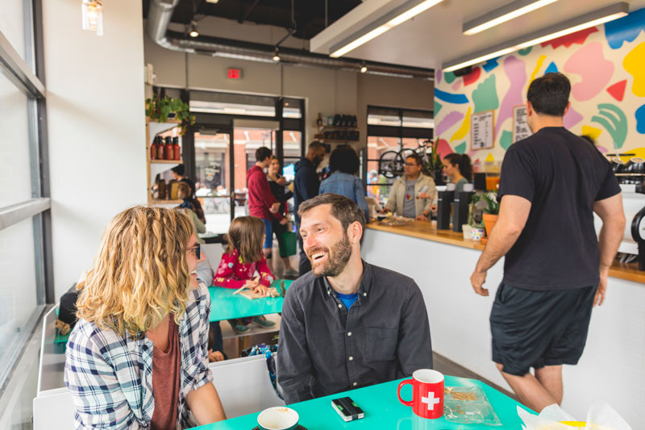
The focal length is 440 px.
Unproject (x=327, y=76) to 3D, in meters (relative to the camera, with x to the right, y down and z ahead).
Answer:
(0.11, -3.00, 9.48)

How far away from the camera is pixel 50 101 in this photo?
122 inches

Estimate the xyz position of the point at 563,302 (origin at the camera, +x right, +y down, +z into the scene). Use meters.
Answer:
(1.14, 0.41, 2.08)

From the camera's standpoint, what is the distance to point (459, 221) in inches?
147

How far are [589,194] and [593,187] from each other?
0.17 feet

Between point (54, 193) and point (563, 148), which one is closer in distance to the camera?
point (563, 148)

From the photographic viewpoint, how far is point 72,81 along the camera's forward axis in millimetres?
3141

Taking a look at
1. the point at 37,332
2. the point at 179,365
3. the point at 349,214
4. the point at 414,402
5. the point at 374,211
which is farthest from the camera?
the point at 374,211

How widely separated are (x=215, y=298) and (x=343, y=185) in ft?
6.37

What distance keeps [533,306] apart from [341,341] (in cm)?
104

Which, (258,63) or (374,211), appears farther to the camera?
(258,63)

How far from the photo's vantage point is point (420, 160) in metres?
5.20

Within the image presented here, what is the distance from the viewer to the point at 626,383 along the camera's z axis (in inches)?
90.0

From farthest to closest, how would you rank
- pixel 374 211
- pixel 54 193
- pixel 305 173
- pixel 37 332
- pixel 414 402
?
pixel 374 211 → pixel 305 173 → pixel 54 193 → pixel 37 332 → pixel 414 402

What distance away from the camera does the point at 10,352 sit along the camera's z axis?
2098mm

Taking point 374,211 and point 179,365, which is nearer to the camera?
point 179,365

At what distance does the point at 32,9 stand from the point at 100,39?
430 millimetres

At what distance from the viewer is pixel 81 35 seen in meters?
3.15

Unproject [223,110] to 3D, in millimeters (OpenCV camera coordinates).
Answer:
(-2015, -2121, 8930)

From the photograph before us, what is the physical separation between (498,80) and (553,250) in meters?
4.69

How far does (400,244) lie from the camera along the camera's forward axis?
13.4 feet

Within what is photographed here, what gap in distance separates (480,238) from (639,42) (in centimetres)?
313

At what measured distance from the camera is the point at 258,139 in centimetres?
945
